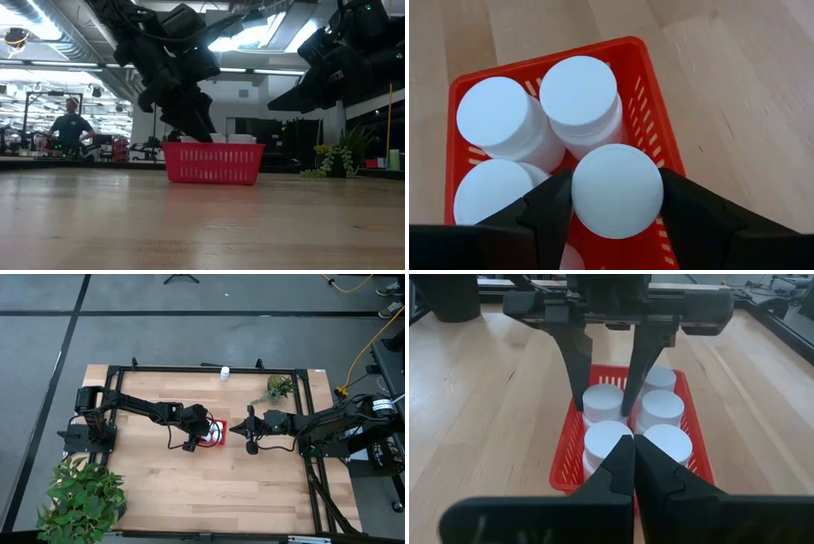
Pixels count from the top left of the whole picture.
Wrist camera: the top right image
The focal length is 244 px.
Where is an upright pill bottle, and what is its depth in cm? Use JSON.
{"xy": [616, 191], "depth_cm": 8.9}
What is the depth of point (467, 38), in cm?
22.7
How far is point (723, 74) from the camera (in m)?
0.183
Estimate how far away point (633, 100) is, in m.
0.153
